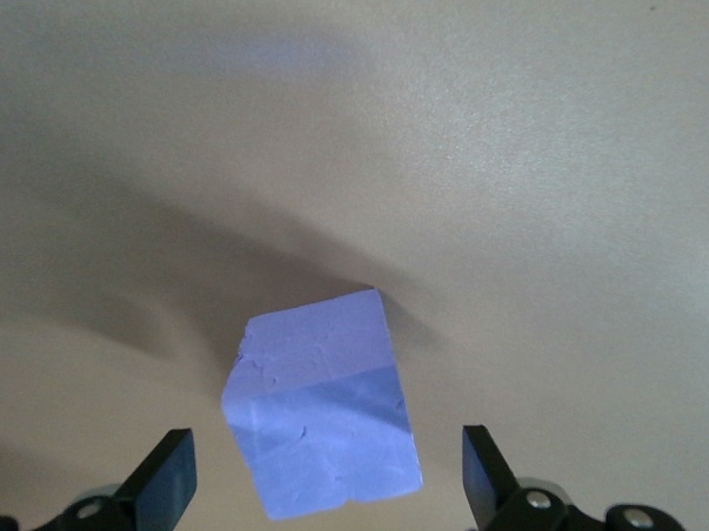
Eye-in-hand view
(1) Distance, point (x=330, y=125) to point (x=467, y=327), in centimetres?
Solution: approx. 10.7 centimeters
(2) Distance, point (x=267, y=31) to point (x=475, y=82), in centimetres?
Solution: approx. 7.7 centimeters
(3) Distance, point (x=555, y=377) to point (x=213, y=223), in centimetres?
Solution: approx. 17.6 centimeters
